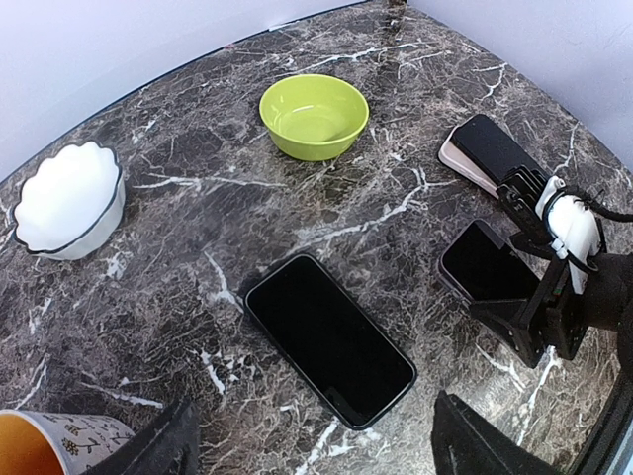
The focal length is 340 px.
**Suppose a half-photo thumbnail must exclude the white bowl at (69, 198). Which half, right or left, should it show?**
right

**Is a rightward sweep from the image centre the one that risks meeting the white bowl at (69, 198)?**
no

